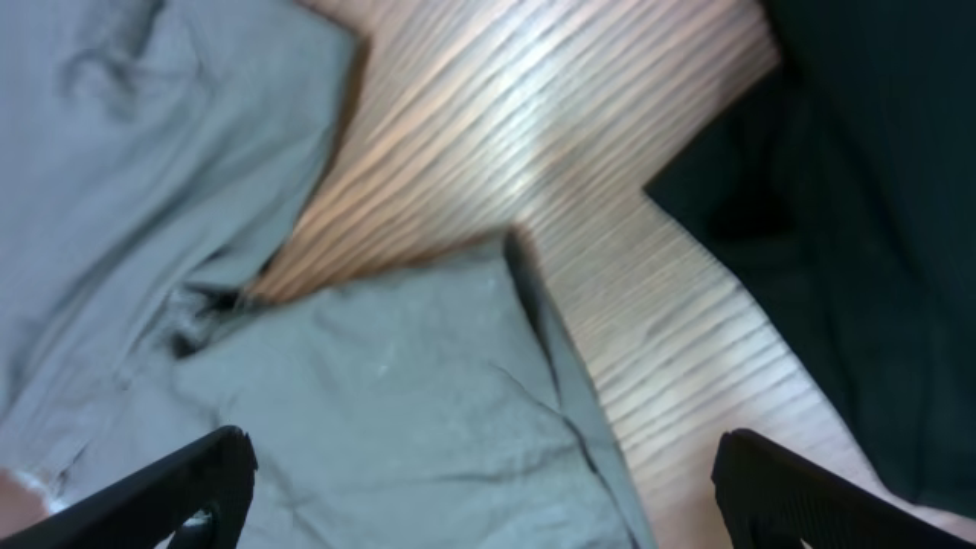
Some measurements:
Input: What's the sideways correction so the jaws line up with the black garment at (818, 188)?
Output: right by 12.7 cm
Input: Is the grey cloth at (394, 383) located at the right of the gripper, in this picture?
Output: no
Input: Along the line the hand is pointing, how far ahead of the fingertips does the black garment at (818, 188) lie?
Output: approx. 11.3 cm
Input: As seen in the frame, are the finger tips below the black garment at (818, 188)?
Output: yes
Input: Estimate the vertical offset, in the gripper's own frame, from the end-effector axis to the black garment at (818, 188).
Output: up by 2.3 cm
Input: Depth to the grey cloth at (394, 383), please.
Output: approx. 30.6 cm
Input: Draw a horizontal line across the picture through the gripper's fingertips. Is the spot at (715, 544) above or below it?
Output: below
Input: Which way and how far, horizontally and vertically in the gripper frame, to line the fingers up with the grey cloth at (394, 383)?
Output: left by 5.6 cm / down by 11.8 cm
